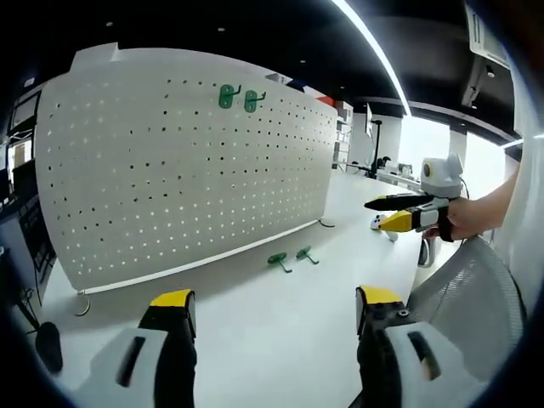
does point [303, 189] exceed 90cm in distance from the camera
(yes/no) No
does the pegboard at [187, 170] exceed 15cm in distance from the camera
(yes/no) Yes
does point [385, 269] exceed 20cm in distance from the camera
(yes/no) Yes
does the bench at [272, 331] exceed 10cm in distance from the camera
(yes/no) Yes
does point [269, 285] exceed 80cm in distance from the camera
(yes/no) No
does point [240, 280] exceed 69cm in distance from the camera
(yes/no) No
